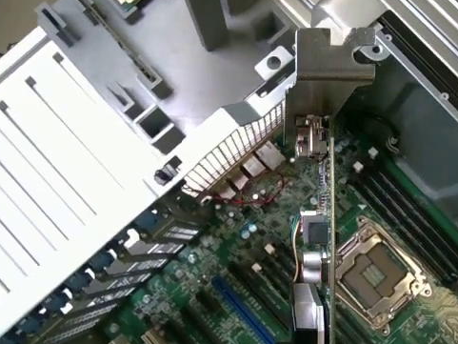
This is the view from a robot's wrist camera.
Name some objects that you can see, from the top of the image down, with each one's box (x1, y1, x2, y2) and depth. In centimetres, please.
ribbed metal panel: [185, 101, 285, 192], 30.0 cm
black memory slot: [351, 178, 453, 281], 36.8 cm
CPU socket: [336, 216, 431, 334], 36.1 cm
black memory slot: [274, 243, 295, 275], 36.4 cm
black memory slot: [270, 256, 295, 284], 36.2 cm
black memory slot: [258, 258, 290, 301], 36.3 cm
black memory slot: [228, 262, 290, 331], 36.5 cm
black memory slot: [195, 290, 224, 315], 36.2 cm

